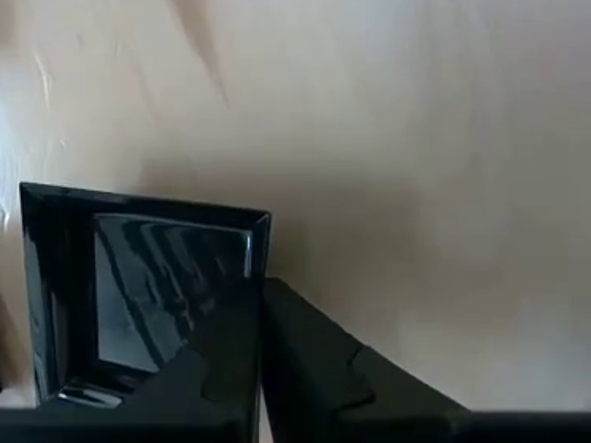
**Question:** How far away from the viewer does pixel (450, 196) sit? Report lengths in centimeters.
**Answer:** 10.9 cm

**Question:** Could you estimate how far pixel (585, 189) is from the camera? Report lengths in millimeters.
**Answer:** 103 mm

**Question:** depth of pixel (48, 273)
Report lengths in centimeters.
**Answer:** 12.1 cm

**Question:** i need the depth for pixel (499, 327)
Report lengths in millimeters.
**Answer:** 112 mm

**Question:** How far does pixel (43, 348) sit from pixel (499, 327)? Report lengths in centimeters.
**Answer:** 10.7 cm

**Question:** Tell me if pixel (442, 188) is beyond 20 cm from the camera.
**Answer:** no

